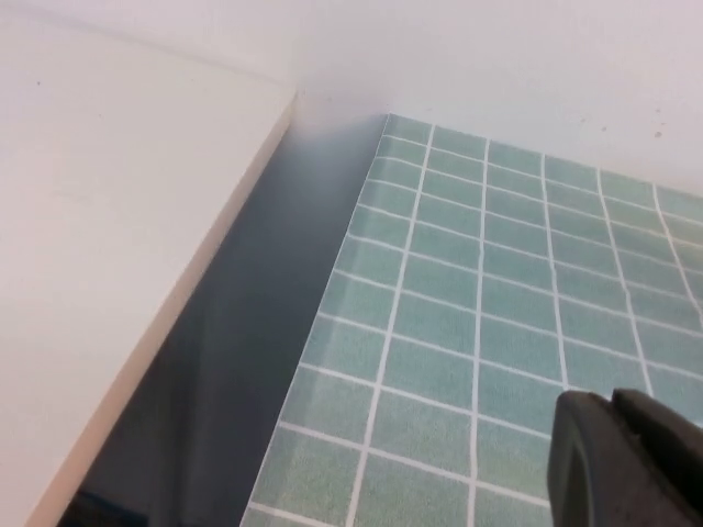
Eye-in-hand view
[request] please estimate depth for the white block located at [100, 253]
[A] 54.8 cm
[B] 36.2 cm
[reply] [B]
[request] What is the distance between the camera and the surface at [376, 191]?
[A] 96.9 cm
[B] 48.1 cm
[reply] [B]
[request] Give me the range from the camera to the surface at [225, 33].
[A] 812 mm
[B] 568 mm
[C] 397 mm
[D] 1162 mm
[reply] [B]
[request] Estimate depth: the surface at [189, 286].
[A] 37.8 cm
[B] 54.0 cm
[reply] [A]
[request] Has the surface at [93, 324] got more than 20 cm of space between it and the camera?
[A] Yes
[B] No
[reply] [A]
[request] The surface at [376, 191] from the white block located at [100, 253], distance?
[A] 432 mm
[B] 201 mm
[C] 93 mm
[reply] [B]
